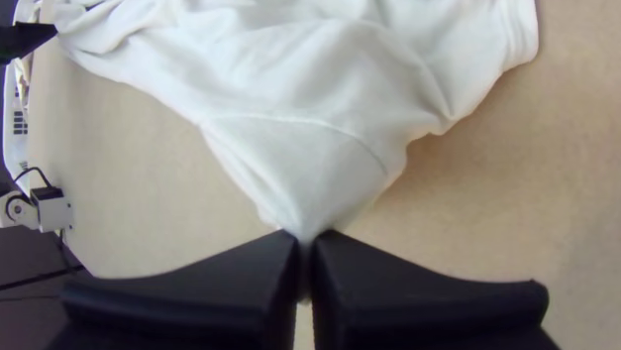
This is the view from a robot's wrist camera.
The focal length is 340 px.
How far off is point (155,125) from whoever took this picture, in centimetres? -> 31.0
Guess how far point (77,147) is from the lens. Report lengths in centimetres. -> 42.0
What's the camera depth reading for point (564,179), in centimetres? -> 15.4
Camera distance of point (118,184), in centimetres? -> 36.3
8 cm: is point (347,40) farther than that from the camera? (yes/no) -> Yes.
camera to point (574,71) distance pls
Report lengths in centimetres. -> 14.2
